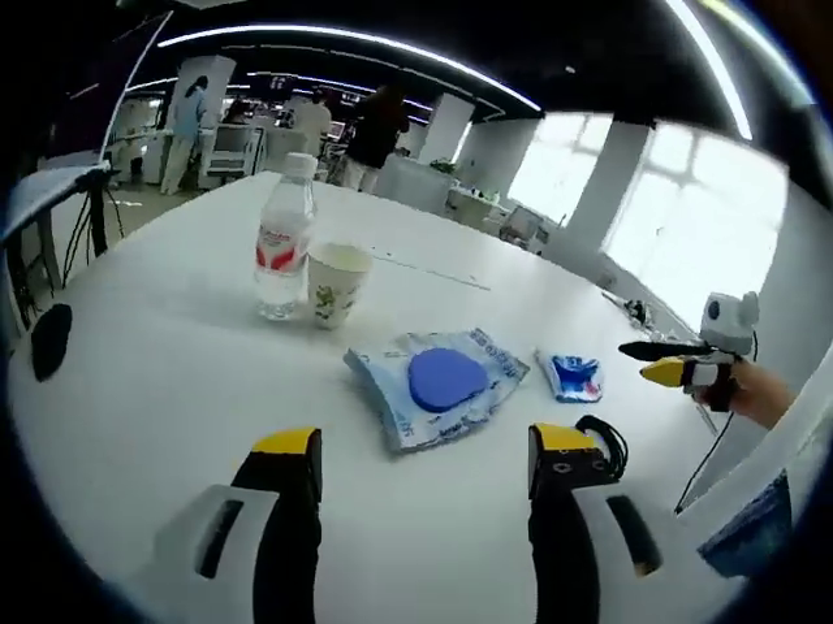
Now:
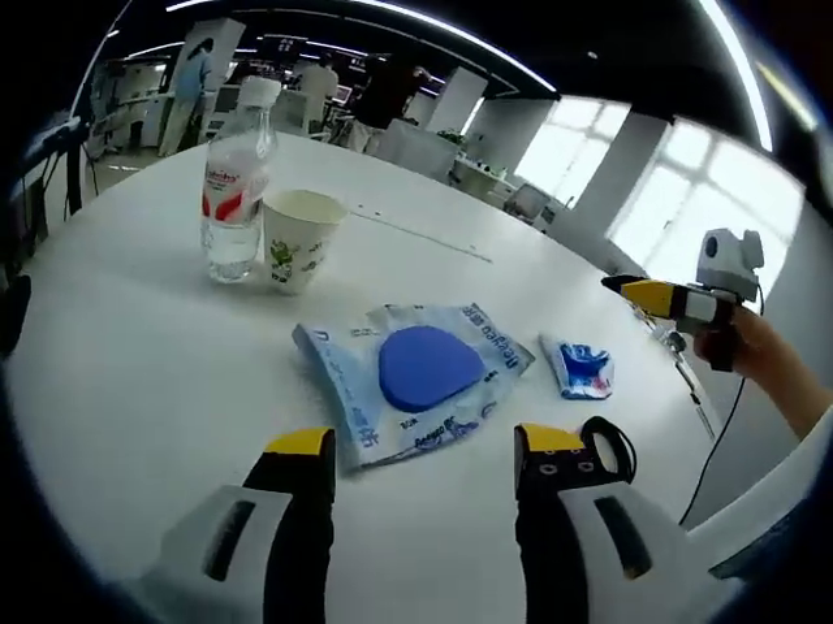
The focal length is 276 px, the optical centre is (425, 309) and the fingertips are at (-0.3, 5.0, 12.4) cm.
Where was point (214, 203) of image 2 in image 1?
[269, 256]
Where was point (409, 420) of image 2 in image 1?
[434, 418]
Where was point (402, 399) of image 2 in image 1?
[428, 403]
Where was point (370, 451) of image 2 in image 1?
[408, 439]
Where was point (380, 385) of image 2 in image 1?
[411, 393]
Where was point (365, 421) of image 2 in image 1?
[404, 418]
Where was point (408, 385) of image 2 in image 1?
[431, 392]
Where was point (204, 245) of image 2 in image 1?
[254, 288]
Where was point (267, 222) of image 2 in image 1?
[312, 271]
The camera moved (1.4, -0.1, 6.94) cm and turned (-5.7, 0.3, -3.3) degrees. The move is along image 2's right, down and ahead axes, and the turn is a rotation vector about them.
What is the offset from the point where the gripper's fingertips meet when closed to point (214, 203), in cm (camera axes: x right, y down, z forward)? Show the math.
Match in image 1: (269, 256)
Lens distortion: too large to triangulate
Estimated depth ~ 15.2 cm
Right of the camera ~ -16.1 cm
Down from the camera ~ -8.1 cm
Offset = (right, down, depth) - fingertips = (-16.1, -8.1, 15.2) - (-0.3, 5.0, 12.4) = (-15.8, -13.1, 2.8) cm
If I closed now, would that point be between the fingertips? no
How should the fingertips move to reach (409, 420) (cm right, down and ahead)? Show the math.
Match in image 1: (434, 418)
Lens distortion: small
With the camera's turn undone = (434, 418) rotated by (5.7, -0.3, 3.3) degrees = (427, 388)
Disparity in y = 388 - 420 = -32 px
Pixels from centre = 388 - 309 = 79 px
Depth = (focal length * move down - pixels from centre * move ahead) / disparity = (276 * (-0.1) - 79 * 6.94) / (-32) = (-27.6 - 548.26) / (-32) = -575.86 / (-32) = 18.0 cm
Right of the camera ~ -1.1 cm
Down from the camera ~ 7.7 cm
Offset = (right, down, depth) - fingertips = (-1.1, 7.7, 18.0) - (-0.3, 5.0, 12.4) = (-0.8, 2.7, 5.6) cm
If I closed now, would that point be between the fingertips? no
